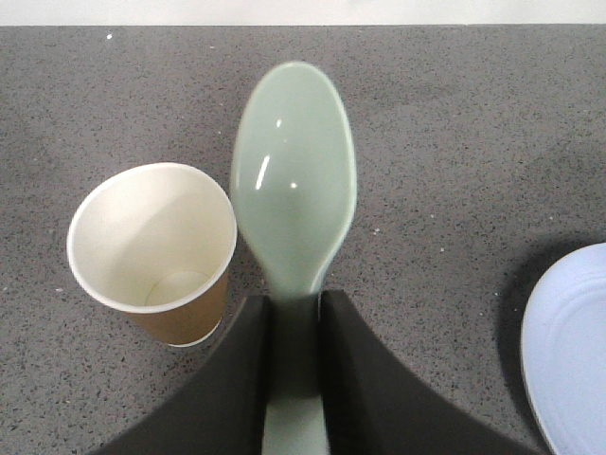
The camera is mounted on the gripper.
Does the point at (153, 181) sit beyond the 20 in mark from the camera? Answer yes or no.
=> No
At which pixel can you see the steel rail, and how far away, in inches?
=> No steel rail in this image
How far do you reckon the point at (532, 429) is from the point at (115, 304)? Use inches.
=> 11.7 in
